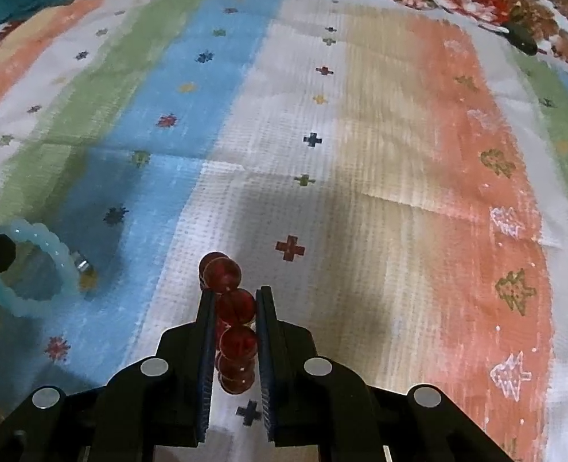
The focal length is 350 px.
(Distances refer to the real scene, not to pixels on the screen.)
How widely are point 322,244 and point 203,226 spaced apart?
87 millimetres

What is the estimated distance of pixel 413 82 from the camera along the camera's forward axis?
1.199 feet

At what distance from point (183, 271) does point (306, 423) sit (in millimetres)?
186

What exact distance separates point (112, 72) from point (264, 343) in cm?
40.6

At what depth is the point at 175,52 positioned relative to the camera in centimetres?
38.3

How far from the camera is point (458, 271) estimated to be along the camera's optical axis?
246 millimetres

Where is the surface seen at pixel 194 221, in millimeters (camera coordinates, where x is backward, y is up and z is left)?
(-259, 7, 67)

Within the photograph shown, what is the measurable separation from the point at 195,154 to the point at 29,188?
0.167 m

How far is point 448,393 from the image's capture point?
20.2 centimetres

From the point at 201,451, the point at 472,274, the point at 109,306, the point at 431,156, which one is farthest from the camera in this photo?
the point at 431,156

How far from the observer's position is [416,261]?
249 millimetres

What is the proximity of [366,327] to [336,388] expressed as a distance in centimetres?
15.8

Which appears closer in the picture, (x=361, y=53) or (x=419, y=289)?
(x=419, y=289)

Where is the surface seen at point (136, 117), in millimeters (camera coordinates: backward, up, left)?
(-321, 114, 147)

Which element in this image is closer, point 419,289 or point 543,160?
point 419,289

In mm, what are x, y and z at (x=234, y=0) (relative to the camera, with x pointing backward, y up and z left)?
(-463, 359, 68)

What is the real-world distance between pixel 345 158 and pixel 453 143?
12.1cm

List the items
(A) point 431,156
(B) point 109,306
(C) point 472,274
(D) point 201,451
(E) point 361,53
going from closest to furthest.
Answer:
1. (D) point 201,451
2. (B) point 109,306
3. (C) point 472,274
4. (A) point 431,156
5. (E) point 361,53

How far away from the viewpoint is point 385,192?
278 millimetres

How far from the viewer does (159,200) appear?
10.55 inches

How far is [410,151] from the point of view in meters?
0.305

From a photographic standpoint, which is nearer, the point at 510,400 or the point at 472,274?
the point at 510,400

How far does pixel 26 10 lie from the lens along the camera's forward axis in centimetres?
48.7
